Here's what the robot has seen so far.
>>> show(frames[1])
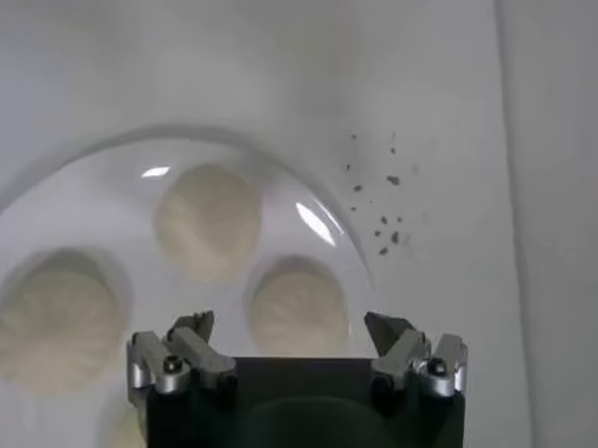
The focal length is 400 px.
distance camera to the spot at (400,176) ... 39.9cm
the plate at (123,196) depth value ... 28.5cm
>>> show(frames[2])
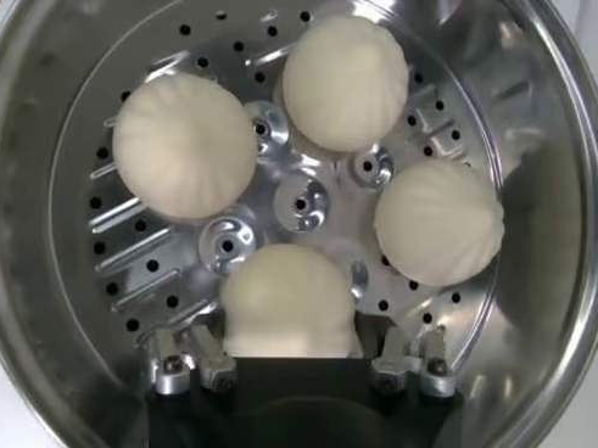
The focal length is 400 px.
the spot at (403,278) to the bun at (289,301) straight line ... 7.8cm
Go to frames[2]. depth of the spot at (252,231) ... 23.4cm
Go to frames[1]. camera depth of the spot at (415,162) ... 40.8cm
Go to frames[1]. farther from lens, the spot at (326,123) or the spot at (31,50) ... the spot at (326,123)
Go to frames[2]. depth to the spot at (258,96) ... 24.3cm
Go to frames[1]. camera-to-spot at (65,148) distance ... 28.8cm
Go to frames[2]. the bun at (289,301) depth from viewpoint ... 23.2cm
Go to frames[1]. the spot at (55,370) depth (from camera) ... 22.8cm
